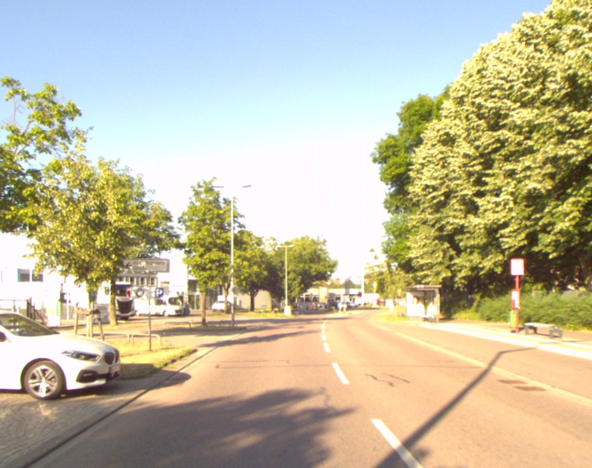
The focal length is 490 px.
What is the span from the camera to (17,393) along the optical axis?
296 inches

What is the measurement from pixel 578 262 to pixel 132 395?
25.7 metres

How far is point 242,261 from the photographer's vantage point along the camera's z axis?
186 ft

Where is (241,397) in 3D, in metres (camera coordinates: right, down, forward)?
(-0.99, 2.98, 8.65)

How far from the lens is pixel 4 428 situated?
6321mm

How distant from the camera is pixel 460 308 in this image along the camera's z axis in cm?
3857

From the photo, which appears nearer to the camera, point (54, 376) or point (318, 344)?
point (54, 376)

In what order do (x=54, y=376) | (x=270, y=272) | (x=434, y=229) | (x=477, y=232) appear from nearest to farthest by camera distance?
1. (x=54, y=376)
2. (x=477, y=232)
3. (x=434, y=229)
4. (x=270, y=272)

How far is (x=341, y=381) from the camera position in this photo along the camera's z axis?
32.8 feet

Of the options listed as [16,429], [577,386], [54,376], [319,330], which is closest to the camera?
[16,429]

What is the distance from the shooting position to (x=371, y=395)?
848 centimetres

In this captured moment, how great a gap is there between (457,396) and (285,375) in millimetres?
3991

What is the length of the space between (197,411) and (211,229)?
2318 cm

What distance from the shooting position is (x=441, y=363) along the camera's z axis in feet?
42.6

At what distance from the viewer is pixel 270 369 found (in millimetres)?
12178

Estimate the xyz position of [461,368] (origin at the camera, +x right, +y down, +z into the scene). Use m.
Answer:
(4.17, 3.38, 12.15)

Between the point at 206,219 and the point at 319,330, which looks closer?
the point at 319,330

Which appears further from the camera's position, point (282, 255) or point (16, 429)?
point (282, 255)

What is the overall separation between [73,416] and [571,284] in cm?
2941

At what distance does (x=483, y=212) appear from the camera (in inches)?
1152

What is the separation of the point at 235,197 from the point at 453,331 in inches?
655

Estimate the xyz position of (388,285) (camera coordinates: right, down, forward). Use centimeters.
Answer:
(788, 448, 4200)

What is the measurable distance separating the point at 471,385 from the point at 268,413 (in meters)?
4.70
